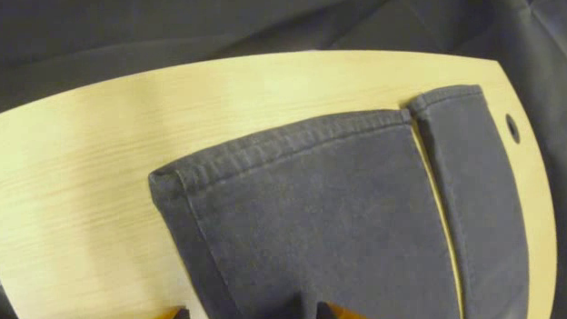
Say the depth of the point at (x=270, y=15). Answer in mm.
Maybe 872 mm.
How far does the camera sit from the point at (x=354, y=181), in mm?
Somewhere near 231 mm.
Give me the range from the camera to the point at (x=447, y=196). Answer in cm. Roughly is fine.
I'd estimate 28 cm.
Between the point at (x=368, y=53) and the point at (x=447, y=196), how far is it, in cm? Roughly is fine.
Approximately 20 cm.
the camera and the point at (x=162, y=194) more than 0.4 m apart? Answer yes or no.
no
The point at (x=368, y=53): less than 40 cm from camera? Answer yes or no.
yes
